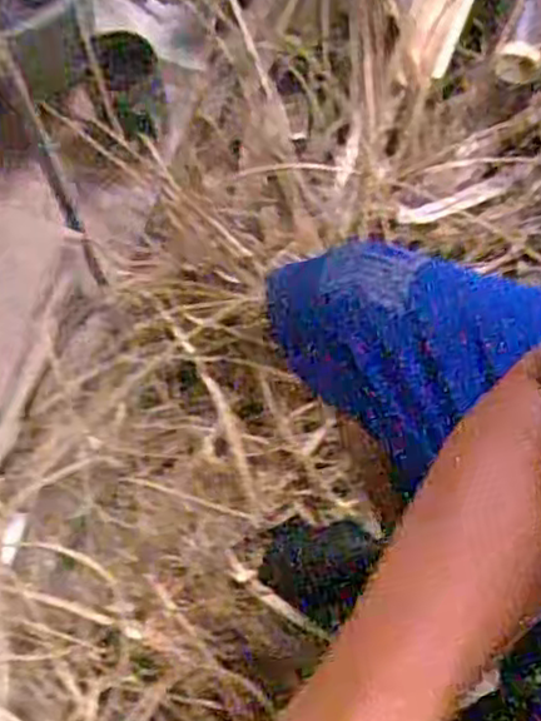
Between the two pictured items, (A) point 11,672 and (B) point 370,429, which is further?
(B) point 370,429

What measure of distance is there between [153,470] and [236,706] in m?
0.27

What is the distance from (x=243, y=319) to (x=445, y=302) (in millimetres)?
234

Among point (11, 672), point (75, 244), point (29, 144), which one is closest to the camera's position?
point (11, 672)

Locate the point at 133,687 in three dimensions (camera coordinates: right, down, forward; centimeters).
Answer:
(-14.1, 34.2, 89.3)

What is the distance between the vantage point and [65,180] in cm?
110.5

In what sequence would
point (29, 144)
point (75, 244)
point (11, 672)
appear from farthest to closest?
point (29, 144) > point (75, 244) > point (11, 672)

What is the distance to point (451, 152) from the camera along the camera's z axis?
1.02 m

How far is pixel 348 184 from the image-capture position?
0.98m

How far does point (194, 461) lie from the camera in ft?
3.20

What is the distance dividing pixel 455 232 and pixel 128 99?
0.42 meters

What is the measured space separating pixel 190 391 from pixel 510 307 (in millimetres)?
384

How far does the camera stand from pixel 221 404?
3.224ft

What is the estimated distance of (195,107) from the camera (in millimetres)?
1079

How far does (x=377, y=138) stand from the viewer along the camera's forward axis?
1.01 m

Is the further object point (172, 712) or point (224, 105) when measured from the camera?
point (224, 105)

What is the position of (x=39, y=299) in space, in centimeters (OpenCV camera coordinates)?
(-24.1, -6.3, 92.8)

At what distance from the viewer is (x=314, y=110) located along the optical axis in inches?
42.92

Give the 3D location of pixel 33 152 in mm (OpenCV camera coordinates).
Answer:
(-288, -255, 1083)

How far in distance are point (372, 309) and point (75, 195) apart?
415 mm

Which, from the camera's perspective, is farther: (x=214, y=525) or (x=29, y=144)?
(x=29, y=144)

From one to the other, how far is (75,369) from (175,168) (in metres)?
0.29

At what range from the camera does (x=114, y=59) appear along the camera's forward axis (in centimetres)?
102.8
